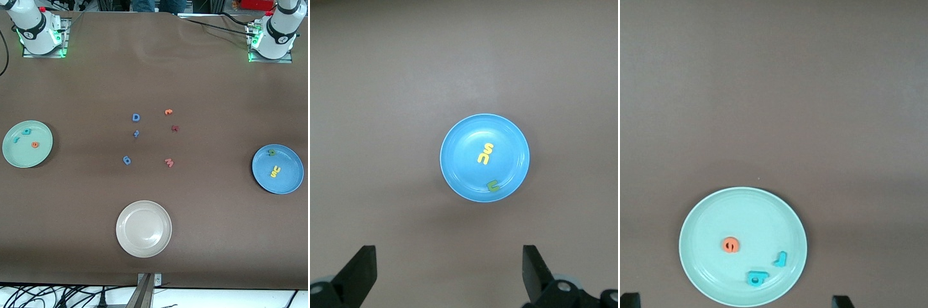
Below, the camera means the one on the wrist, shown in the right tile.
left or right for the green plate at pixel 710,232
Left
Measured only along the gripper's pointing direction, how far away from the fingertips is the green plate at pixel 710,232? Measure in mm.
351 mm
